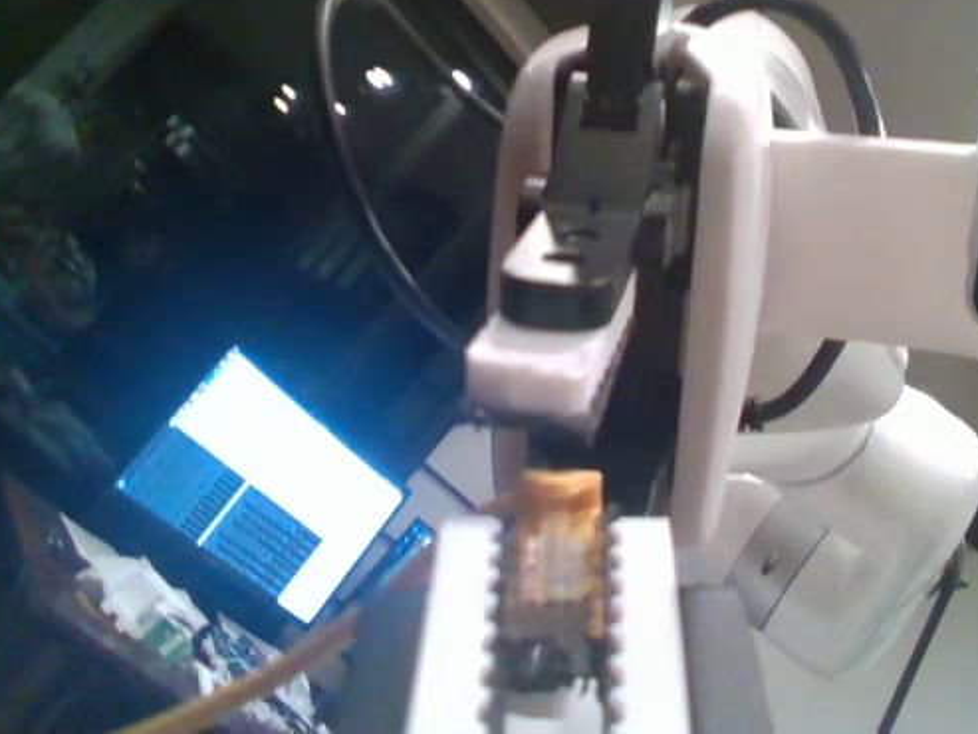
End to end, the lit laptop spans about 0.39 meters.
